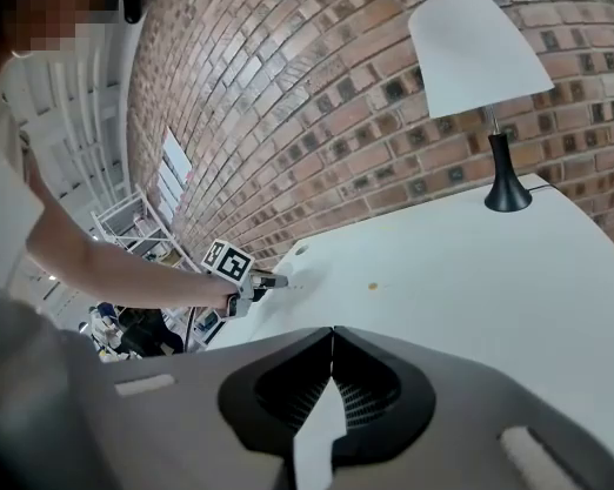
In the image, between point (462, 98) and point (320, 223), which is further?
point (320, 223)

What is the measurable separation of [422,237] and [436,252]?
5.8cm

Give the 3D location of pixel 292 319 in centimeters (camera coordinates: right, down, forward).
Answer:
(-3.2, 15.1, 34.9)

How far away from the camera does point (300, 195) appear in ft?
2.011

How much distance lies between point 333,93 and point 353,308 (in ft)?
1.617

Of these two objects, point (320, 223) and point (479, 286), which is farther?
point (320, 223)

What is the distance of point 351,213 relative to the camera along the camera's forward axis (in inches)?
21.74

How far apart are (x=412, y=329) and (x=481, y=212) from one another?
0.900 feet

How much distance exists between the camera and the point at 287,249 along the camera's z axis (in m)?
0.854

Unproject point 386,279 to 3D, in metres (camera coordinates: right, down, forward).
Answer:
(0.135, 0.060, 0.282)

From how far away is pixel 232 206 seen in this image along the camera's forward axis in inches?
34.42

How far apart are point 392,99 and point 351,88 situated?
4.06 inches

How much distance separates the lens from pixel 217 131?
622mm

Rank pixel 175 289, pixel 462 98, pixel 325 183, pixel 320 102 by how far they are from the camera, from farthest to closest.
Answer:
pixel 325 183 > pixel 320 102 > pixel 175 289 > pixel 462 98

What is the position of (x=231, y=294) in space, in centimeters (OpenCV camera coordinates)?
(-16.2, 10.4, 36.3)

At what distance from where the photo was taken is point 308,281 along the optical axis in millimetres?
434

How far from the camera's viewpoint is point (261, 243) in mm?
942

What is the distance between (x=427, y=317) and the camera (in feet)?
0.593

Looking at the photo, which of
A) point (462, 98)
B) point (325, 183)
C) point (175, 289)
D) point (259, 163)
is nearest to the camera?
point (462, 98)

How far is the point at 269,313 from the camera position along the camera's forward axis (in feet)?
1.368

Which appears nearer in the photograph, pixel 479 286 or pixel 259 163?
pixel 479 286

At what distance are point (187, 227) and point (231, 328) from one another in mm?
1340

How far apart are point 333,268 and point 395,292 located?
186 millimetres
